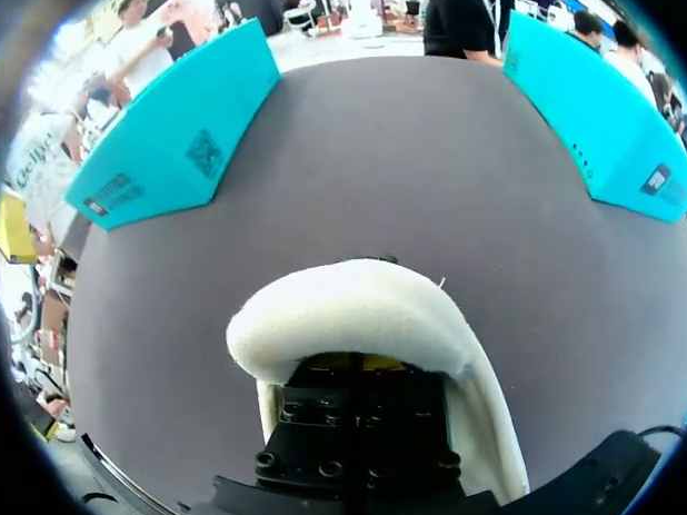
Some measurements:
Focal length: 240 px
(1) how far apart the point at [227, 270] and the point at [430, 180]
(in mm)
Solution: 183
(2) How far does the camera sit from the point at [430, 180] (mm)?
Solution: 174
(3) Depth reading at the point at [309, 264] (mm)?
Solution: 166
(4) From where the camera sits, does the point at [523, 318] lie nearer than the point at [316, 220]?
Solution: Yes.
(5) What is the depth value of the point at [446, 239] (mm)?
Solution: 153
